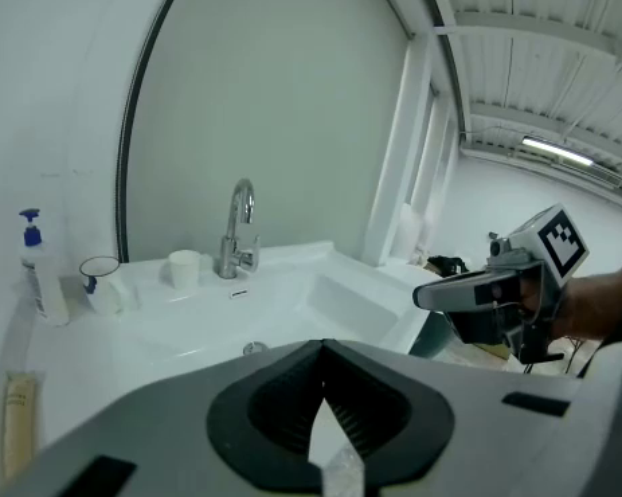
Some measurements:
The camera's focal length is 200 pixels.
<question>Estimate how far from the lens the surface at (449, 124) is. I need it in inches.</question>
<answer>96.7 inches</answer>
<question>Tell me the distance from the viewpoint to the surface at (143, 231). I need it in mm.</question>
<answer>495 millimeters</answer>
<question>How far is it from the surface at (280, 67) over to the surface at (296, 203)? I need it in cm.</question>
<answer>57.2 centimeters</answer>
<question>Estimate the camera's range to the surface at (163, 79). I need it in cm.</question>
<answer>37.5 centimeters</answer>
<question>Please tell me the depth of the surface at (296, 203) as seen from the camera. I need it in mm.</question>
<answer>922 millimeters</answer>
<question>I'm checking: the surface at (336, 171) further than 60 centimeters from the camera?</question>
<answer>yes</answer>
